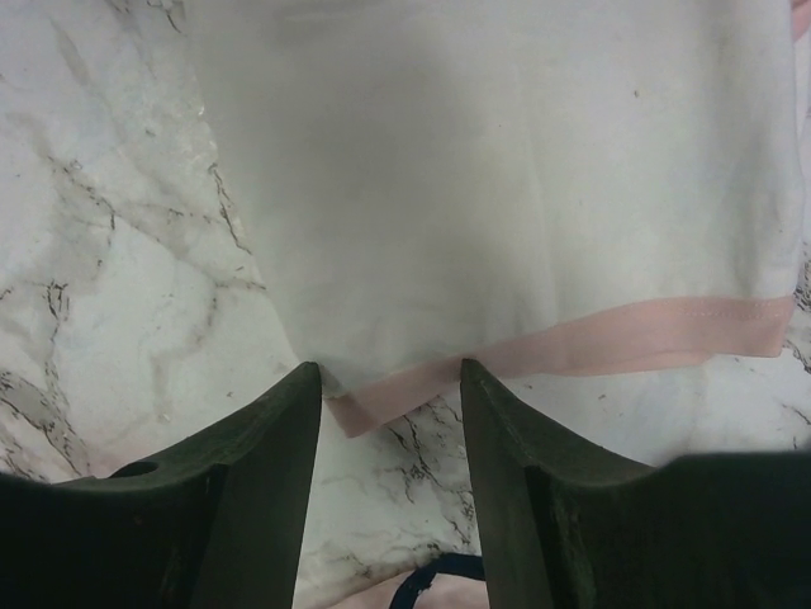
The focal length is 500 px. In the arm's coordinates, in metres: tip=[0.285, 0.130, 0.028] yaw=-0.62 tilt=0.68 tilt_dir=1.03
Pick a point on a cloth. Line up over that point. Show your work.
Cloth: at (527, 187)
Going straight down, the gripper lands at: (392, 362)
Gap right in the picture ≈ 0.040 m
Gap up in the picture ≈ 0.053 m
Picture right, in the arm's axes = (cos(yaw), sin(yaw)) = (cos(-0.62), sin(-0.62)) = (0.814, -0.581)
Picture up, in the arm's axes = (-sin(yaw), cos(yaw)) = (0.581, 0.814)
Move = gap right · picture right + gap up · picture up = 0.040 · (0.814, -0.581) + 0.053 · (0.581, 0.814) = (0.063, 0.020) m
New position = tip + move = (0.285, 0.130) + (0.063, 0.020) = (0.348, 0.150) m
Length of the move = √(0.063² + 0.020²) = 0.066 m
Lined up already (within 0.02 m)? 0.066 ≥ 0.02, so no
